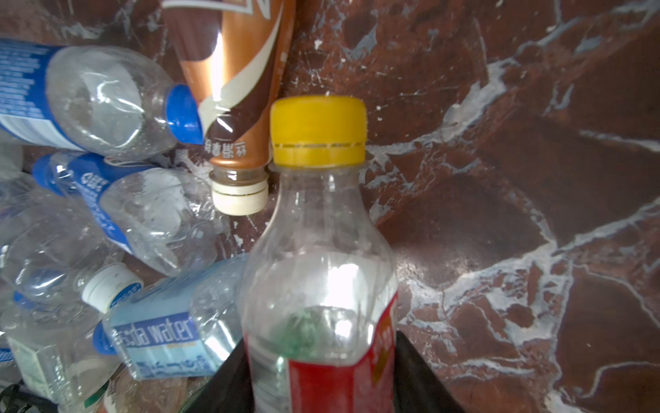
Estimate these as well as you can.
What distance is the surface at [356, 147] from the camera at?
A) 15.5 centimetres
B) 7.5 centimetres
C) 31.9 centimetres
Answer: B) 7.5 centimetres
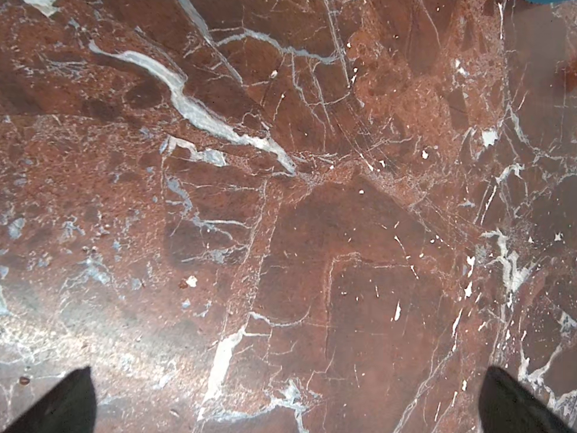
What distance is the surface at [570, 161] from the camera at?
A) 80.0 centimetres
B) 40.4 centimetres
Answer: B) 40.4 centimetres
